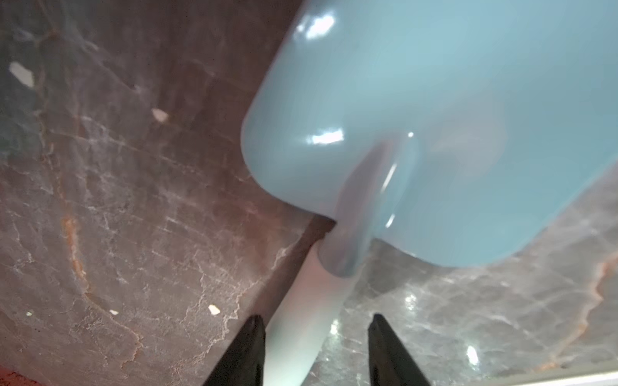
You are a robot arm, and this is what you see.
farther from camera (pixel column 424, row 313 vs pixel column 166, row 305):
pixel column 166, row 305
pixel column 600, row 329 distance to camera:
4 in
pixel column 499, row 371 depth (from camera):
5 in
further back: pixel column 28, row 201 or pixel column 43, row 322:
pixel column 43, row 322
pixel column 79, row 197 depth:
4 in
